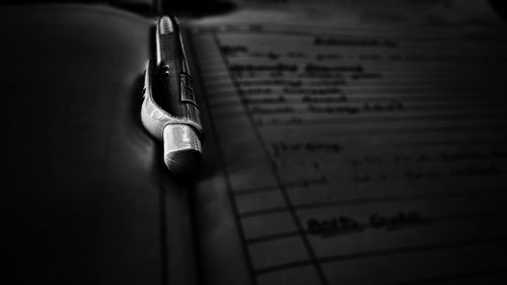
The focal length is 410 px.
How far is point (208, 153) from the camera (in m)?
0.16
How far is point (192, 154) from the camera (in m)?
0.13
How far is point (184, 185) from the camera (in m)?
0.15
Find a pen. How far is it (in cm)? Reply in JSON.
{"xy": [171, 100], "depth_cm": 14.6}
